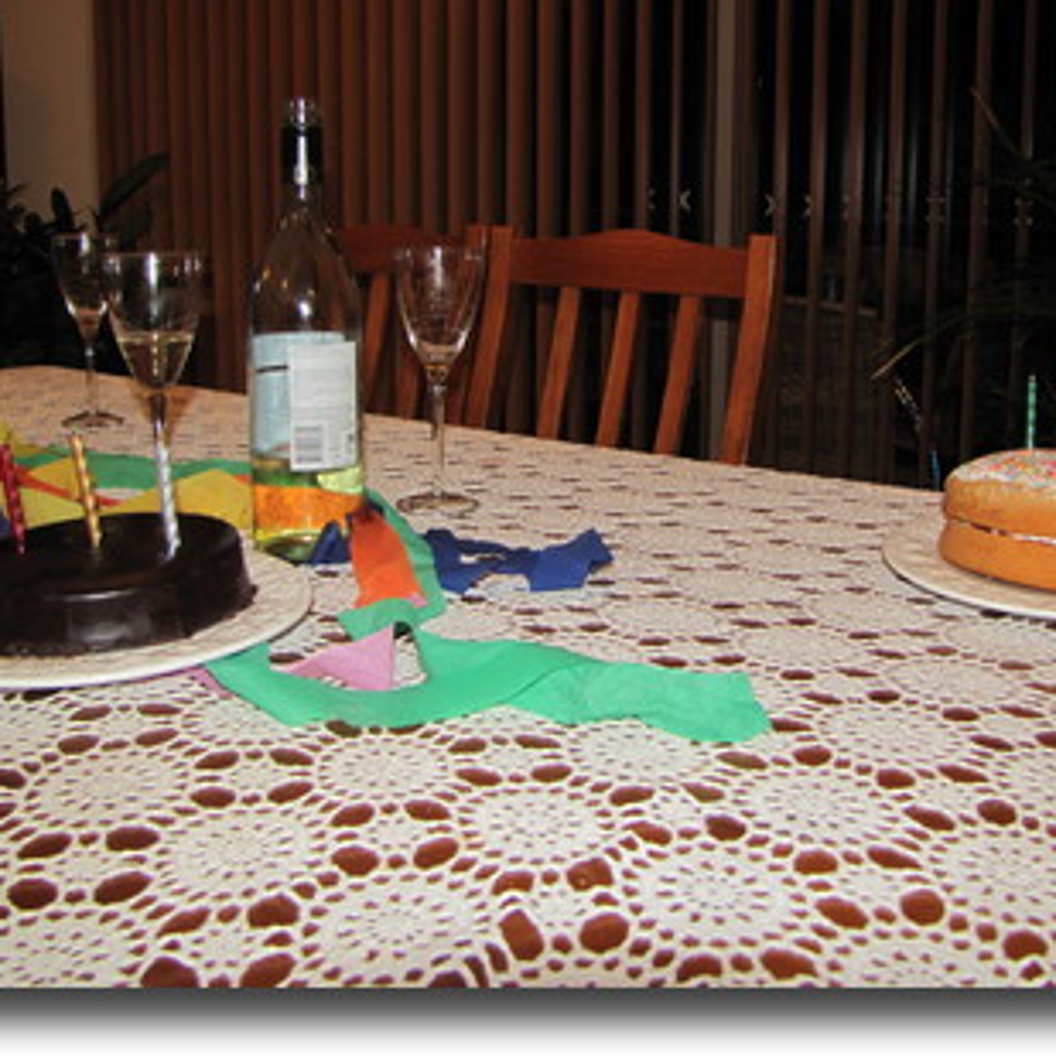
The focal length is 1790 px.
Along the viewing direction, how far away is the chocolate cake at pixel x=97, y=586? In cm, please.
The chocolate cake at pixel x=97, y=586 appears at a camera distance of 101.1 cm.
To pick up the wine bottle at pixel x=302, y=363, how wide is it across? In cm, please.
Edge to edge, the wine bottle at pixel x=302, y=363 spans 7.7 cm.
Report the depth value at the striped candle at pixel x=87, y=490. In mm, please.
Relative to the camera, the striped candle at pixel x=87, y=490 sits at a depth of 1035 mm.
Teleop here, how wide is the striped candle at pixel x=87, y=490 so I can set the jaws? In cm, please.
The physical width of the striped candle at pixel x=87, y=490 comes out to 0.8 cm.
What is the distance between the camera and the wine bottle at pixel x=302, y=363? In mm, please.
The wine bottle at pixel x=302, y=363 lies at roughly 1244 mm from the camera.
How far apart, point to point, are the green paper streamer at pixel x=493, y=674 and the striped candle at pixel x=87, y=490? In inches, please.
The straight-line distance between the green paper streamer at pixel x=493, y=674 and the striped candle at pixel x=87, y=490 is 10.2 in.
